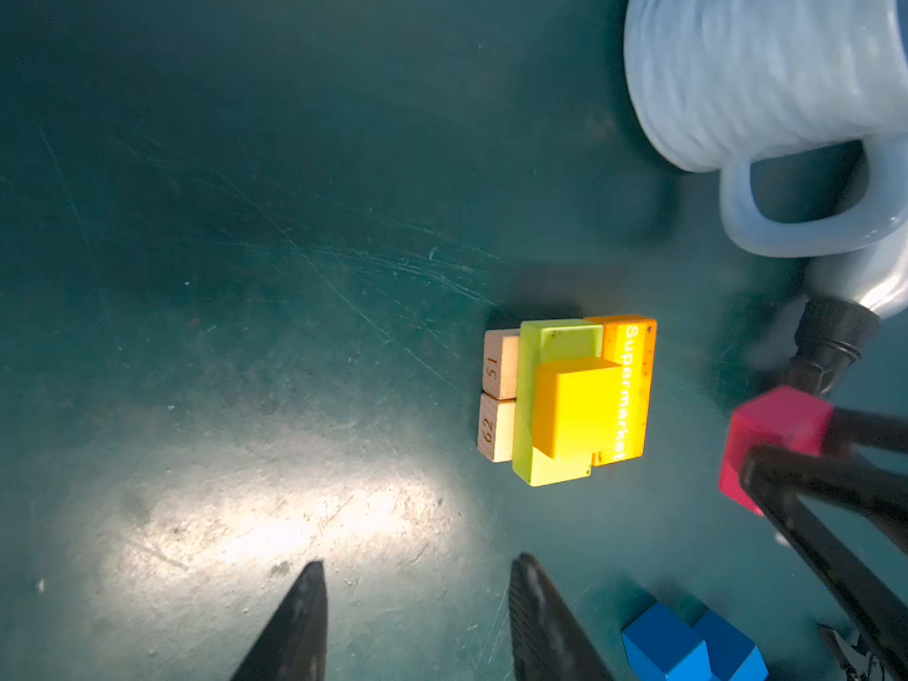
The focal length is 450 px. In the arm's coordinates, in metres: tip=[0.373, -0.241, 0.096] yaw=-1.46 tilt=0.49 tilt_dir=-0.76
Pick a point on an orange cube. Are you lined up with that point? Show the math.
Orange cube: at (579, 409)
Going straight down, the gripper lands at: (328, 430)
Error right in the image ~ 0.081 m
Error up in the image ~ 0.011 m
Image right, in the arm's axes = (cos(yaw), sin(yaw)) = (cos(-1.46), sin(-1.46)) = (0.111, -0.994)
Image up, in the arm's axes = (-sin(yaw), cos(yaw)) = (0.994, 0.111)
Move = error right * image right + error up * image up = 0.081 * (0.111, -0.994) + 0.011 * (0.994, 0.111) = (0.020, -0.079) m
Goal = tip + move = (0.373, -0.241) + (0.020, -0.079) = (0.393, -0.320) m
Distance to move = sqrt(0.020**2 + (-0.079)**2) = 0.081 m
Lined up (within 0.02 m)? 0.081 >= 0.02, so no
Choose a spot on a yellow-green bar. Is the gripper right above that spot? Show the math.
Yellow-green bar: at (560, 339)
Going straight down, the gripper lands at: (328, 430)
Error right in the image ~ 0.083 m
Error up in the image ~ 0.032 m
Image right, in the arm's axes = (cos(yaw), sin(yaw)) = (cos(-1.46), sin(-1.46)) = (0.111, -0.994)
Image up, in the arm's axes = (-sin(yaw), cos(yaw)) = (0.994, 0.111)
Move = error right * image right + error up * image up = 0.083 * (0.111, -0.994) + 0.032 * (0.994, 0.111) = (0.041, -0.079) m
Goal = tip + move = (0.373, -0.241) + (0.041, -0.079) = (0.414, -0.320) m
Distance to move = sqrt(0.041**2 + (-0.079)**2) = 0.089 m
Lined up (within 0.02 m)? 0.089 >= 0.02, so no
